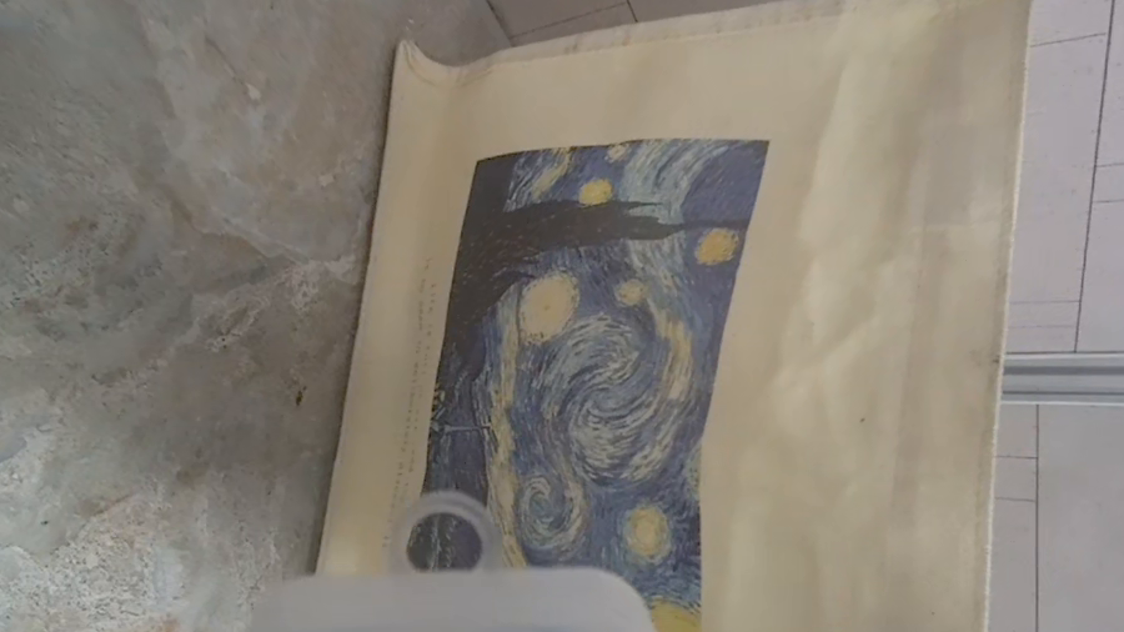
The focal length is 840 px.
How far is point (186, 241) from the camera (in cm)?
33.2
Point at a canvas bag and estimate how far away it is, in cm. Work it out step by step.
Pixel: (687, 302)
Edge pixels: (331, 495), (988, 521)
Apparent size = √((988 - 331)² + (521 - 495)²) = 658 px
Physical size ≈ 26.0 cm
Distance from the camera = focal length × physical size / apparent size = 840 × 26.0 / 658 = 33.2 cm
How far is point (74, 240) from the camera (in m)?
0.292
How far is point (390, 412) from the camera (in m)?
0.393
